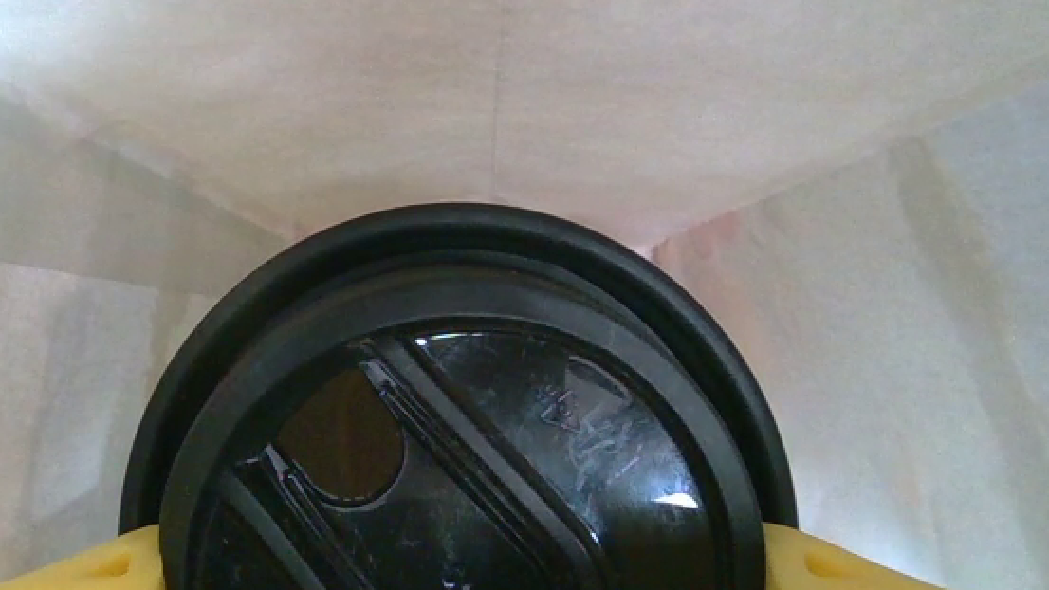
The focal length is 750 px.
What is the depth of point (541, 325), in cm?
8.2
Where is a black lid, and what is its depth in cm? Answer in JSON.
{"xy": [448, 477], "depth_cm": 8.4}
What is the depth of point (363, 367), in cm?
8.3
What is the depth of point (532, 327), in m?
0.08
